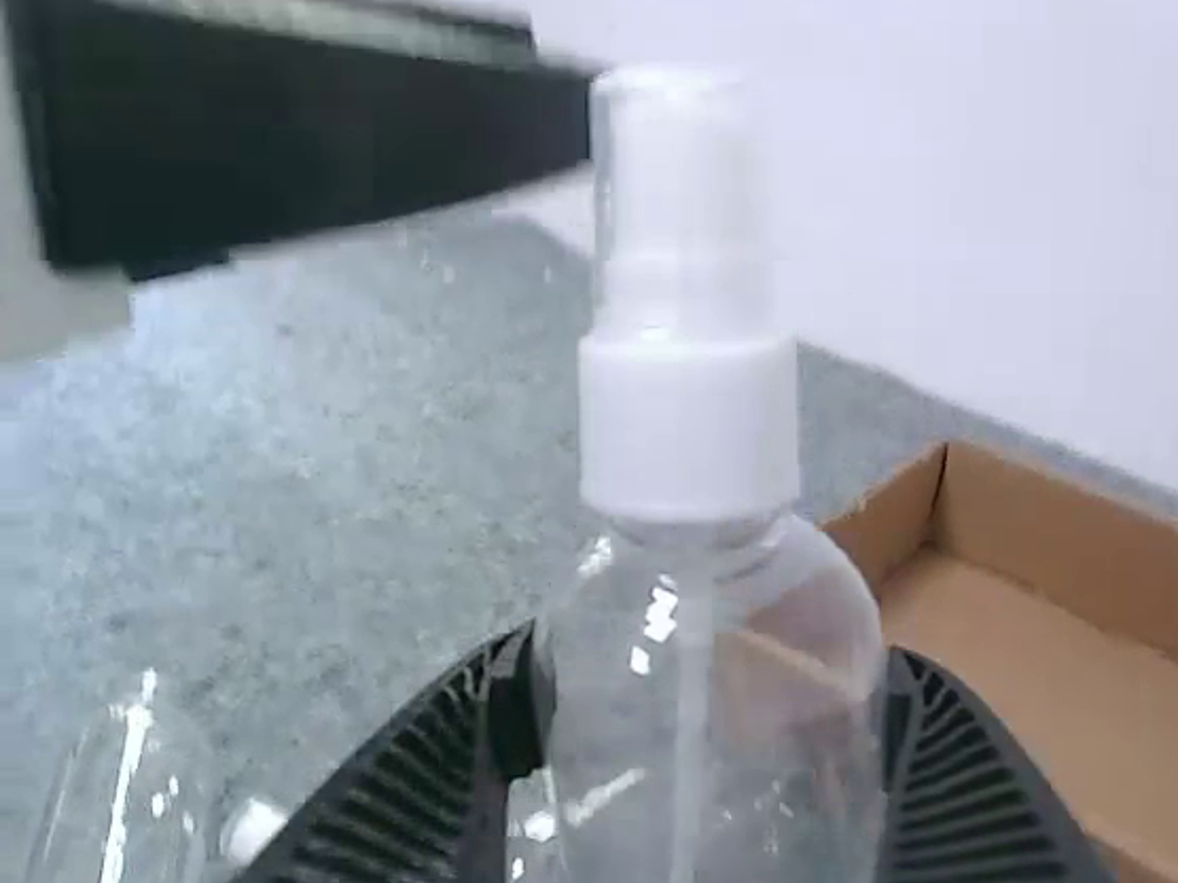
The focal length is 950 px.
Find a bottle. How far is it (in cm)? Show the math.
Location: (115, 867)
Edges: (45, 810), (209, 853)
Span in the image = sqrt((209 - 45)**2 + (853 - 810)**2) = 170 px
Actual span ~ 4.7 cm
Distance from the camera = focal length * actual span / span in the image = 950 * 4.7 / 170 = 26.3 cm
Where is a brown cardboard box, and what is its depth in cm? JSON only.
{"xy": [1166, 665], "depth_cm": 35.4}
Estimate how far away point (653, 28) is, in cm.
59.8
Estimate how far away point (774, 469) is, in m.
0.102
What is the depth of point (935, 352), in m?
0.539
